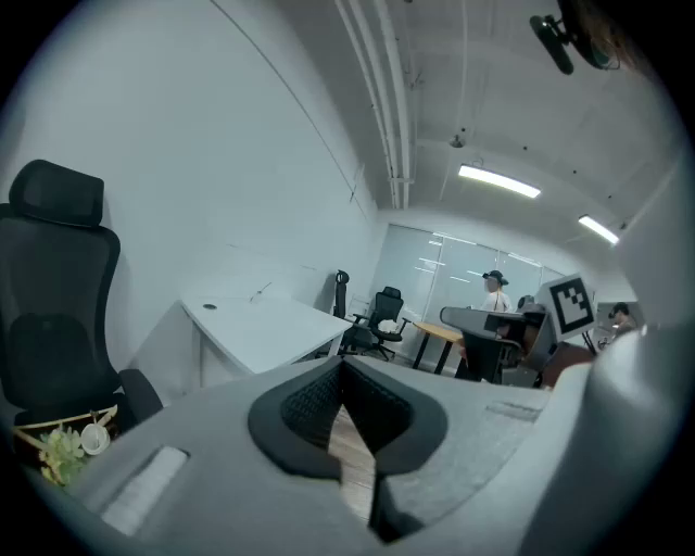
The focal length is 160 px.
Query: Depth to the point at <429, 205>, please. (Unit: metres)
Result: ~3.00 meters
Query: How far back from the lens is the point at <430, 234>? (Unit: metres)
Result: ~2.98 meters
Query: If you measured straight from the point at <381, 253> to the point at <430, 234> with a ruler, what would you get? (Unit: metres)
Result: ~1.06 meters
